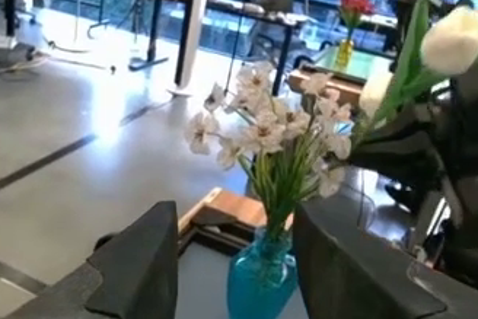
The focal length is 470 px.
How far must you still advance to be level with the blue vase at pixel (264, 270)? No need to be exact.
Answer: About 35 centimetres, forward only.
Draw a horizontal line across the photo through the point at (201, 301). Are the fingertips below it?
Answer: No.
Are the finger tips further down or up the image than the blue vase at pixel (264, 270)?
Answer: The finger tips are further up in the image.
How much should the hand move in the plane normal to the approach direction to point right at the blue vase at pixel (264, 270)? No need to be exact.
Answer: It's 7 centimetres right and 26 centimetres down.
